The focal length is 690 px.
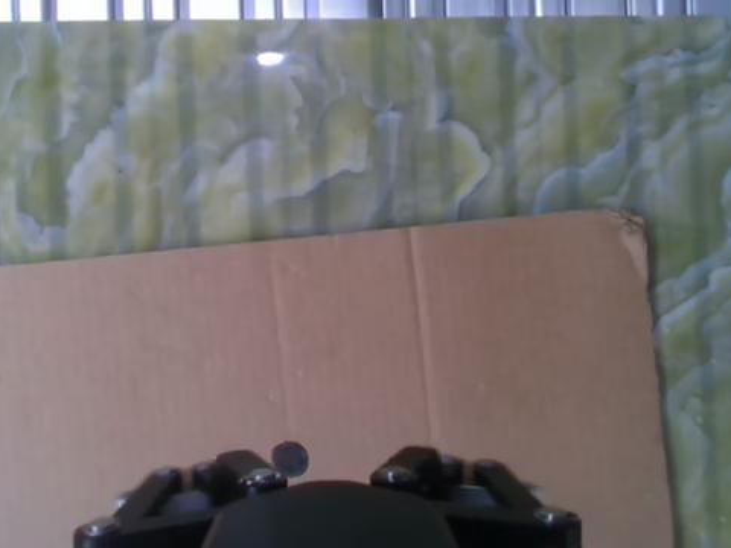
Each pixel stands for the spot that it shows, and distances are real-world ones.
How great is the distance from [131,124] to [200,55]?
0.060 m

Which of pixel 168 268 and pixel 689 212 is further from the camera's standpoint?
pixel 689 212

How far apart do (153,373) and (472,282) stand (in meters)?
0.203

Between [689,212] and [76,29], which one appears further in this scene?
[689,212]

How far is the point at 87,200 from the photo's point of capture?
0.415m

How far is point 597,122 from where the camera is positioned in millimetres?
445

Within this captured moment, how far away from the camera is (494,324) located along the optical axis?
43.1 centimetres

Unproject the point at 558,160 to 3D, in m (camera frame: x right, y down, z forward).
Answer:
(0.123, -0.072, 0.443)

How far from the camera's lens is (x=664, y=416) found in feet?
1.466

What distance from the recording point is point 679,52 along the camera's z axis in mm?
450

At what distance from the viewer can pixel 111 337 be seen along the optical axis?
0.410 meters

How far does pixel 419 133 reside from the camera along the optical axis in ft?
1.426

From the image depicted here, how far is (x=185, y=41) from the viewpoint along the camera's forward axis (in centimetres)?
42.2

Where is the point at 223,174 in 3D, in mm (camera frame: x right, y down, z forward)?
(-88, -62, 423)

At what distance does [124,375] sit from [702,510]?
372 mm

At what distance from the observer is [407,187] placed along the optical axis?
0.434m

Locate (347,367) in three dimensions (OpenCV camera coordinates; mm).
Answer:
(-11, 58, 423)

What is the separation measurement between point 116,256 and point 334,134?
153mm

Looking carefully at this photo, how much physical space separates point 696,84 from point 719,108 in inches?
0.85

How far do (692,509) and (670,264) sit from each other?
15.6 centimetres
